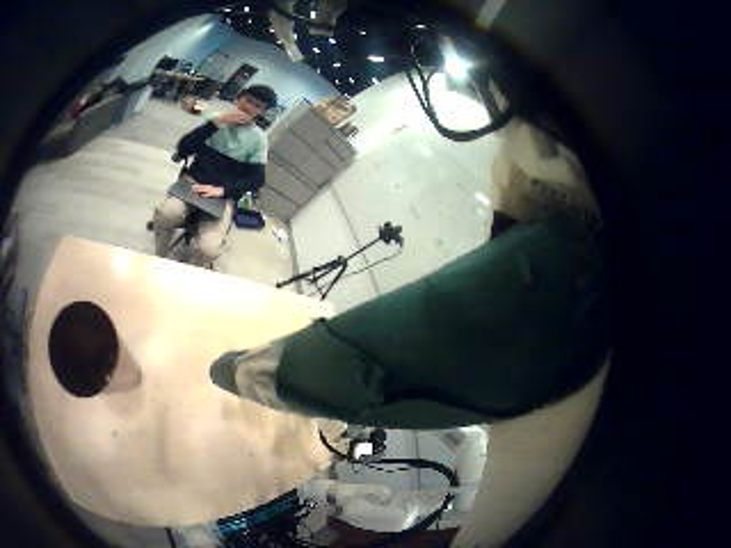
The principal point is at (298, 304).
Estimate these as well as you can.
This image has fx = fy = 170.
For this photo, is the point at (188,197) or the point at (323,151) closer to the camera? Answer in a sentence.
When the point at (188,197) and the point at (323,151) are compared by distance to the camera, the closer is the point at (188,197).

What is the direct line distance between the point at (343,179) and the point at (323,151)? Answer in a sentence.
In the real scene, the point at (343,179) and the point at (323,151) are separated by 39.7 centimeters, point to point.

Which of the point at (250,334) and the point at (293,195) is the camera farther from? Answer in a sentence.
Out of the point at (250,334) and the point at (293,195), the one further from the camera is the point at (293,195).

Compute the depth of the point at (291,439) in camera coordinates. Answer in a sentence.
The camera sees the point at (291,439) at a depth of 48.2 centimeters.

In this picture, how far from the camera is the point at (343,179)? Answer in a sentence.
The image puts the point at (343,179) at a depth of 168.3 centimeters.

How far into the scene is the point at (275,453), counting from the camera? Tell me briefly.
The depth of the point at (275,453) is 42.2 centimeters.

